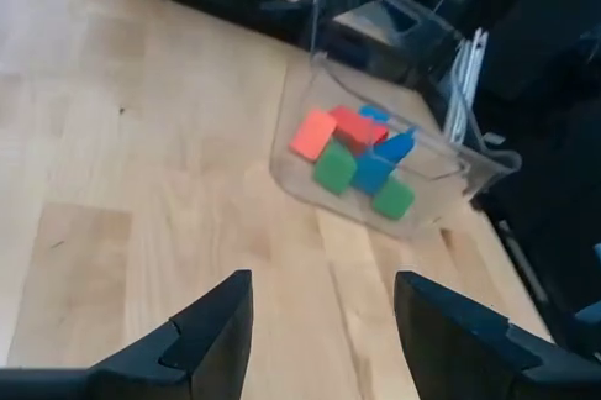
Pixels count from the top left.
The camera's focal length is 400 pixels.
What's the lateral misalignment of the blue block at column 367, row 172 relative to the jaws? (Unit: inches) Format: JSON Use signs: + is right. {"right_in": 2.2}
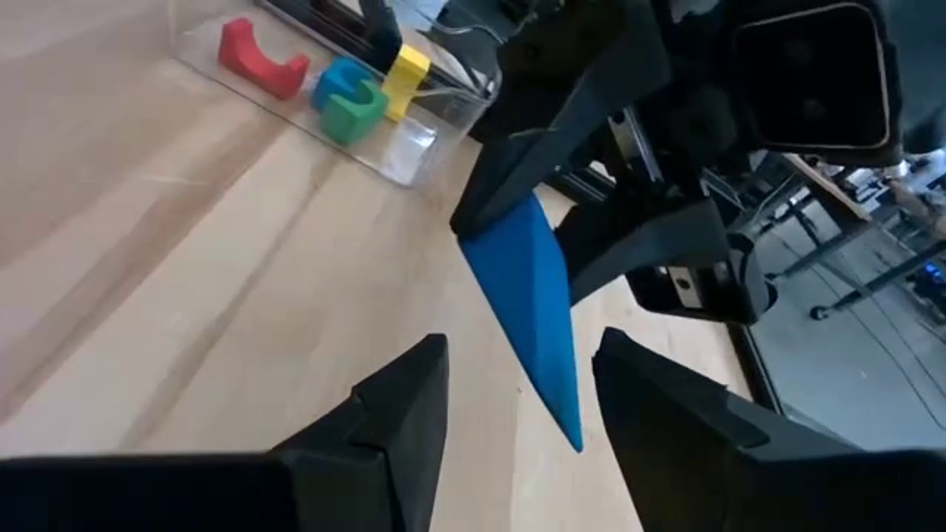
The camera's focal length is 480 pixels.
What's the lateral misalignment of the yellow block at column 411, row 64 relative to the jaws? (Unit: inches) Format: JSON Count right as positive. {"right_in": -2.8}
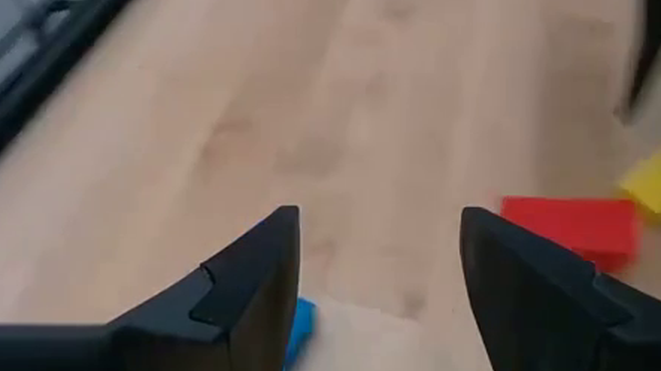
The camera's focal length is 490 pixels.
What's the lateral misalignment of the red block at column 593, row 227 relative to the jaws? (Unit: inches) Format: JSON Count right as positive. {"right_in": 4.4}
